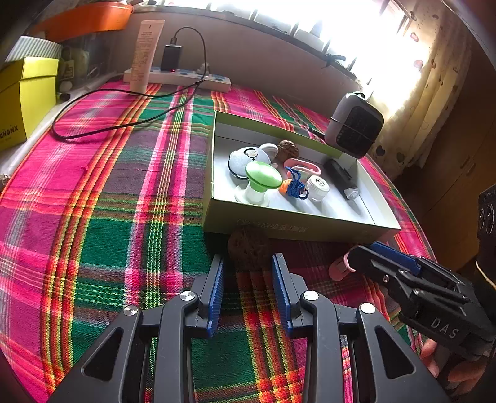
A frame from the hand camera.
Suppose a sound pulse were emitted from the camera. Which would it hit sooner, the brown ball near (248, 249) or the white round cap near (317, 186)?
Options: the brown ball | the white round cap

the brown ball

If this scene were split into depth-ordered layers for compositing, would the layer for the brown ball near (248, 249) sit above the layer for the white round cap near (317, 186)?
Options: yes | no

yes

